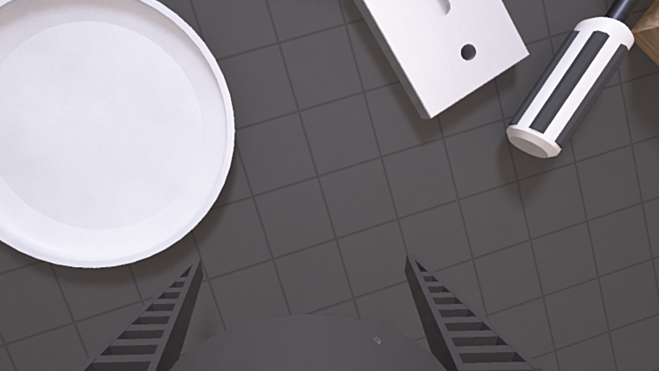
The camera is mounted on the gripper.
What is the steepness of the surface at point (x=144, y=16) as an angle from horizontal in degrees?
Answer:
~24 deg
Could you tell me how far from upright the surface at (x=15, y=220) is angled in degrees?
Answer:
~66 deg
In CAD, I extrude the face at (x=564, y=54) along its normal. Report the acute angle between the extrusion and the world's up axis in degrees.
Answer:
~67 deg
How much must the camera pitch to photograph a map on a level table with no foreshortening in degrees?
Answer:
~13 deg
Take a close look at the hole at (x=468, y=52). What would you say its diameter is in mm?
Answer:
~8 mm
